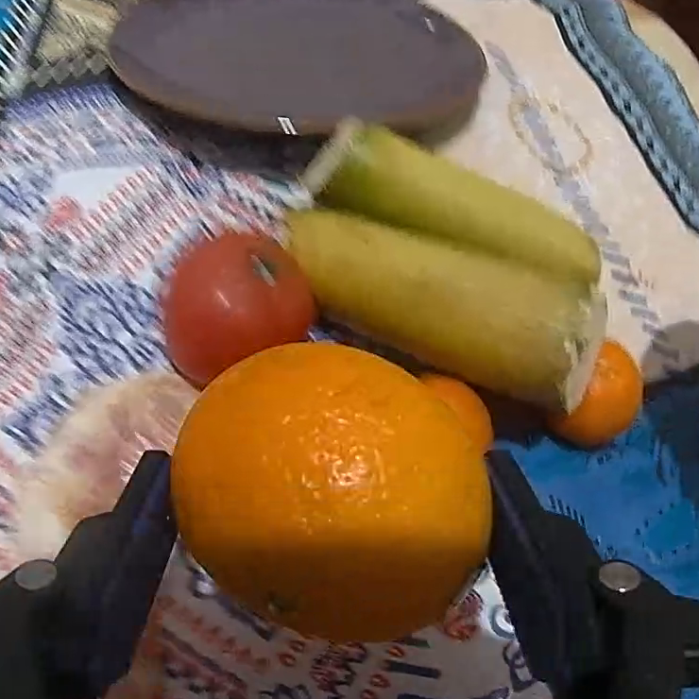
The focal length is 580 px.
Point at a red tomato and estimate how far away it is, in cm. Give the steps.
Location: (240, 309)
Endpoints: (164, 331), (299, 268)
Span in pixels = sqrt((299 - 164)**2 + (331 - 268)**2) = 149 px
Actual span ~ 4.4 cm
Distance = focal length * actual span / span in pixels = 580 * 4.4 / 149 = 17.1 cm
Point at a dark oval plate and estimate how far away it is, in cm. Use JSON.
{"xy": [297, 59], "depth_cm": 28.6}
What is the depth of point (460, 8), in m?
0.346
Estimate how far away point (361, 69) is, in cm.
28.3
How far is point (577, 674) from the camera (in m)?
0.056
